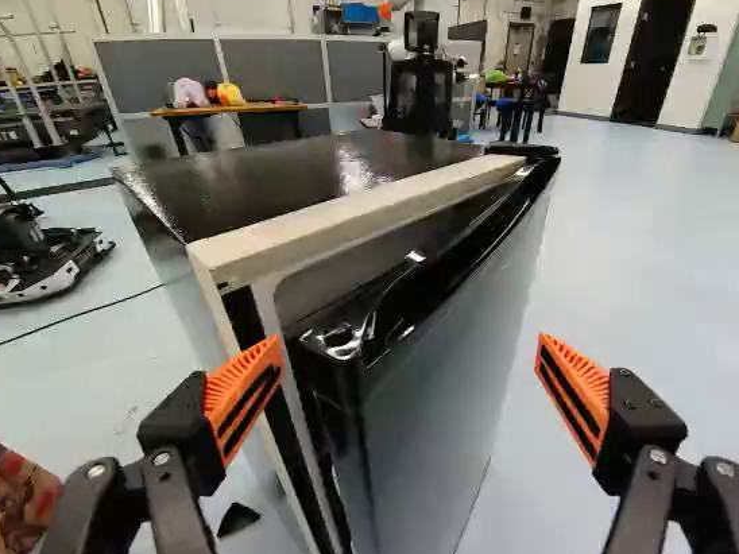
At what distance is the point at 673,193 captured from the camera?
2.491m

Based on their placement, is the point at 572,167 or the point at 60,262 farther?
the point at 572,167

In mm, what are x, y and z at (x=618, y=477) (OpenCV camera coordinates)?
(88, 71, 104)

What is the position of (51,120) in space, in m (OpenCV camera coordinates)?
(-3.639, -1.805, 4.000)

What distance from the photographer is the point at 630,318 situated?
4.139 feet

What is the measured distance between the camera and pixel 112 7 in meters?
4.630

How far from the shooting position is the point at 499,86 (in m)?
5.182

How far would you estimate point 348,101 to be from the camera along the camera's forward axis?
3.155 m

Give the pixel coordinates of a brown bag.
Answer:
[2,507]

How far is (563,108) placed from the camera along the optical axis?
21.693ft

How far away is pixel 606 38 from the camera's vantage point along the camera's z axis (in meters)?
5.442

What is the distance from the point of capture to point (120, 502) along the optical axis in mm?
113

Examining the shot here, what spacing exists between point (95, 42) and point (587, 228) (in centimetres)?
347.1

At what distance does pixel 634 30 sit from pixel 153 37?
282.18 inches

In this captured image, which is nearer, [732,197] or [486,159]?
[486,159]

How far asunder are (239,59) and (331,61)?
2.571 ft

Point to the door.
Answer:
[433,421]

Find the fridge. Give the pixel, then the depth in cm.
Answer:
(264,183), 36.1 cm

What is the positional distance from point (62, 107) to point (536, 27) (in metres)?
8.596

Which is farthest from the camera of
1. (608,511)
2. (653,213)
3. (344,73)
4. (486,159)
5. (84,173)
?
(84,173)
